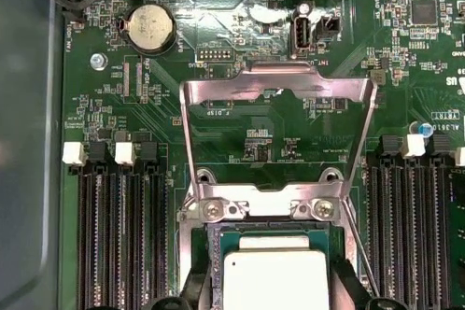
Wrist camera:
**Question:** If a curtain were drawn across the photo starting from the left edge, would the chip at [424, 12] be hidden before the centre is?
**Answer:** no

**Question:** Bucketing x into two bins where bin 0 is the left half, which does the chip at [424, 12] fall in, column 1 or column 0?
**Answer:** column 1

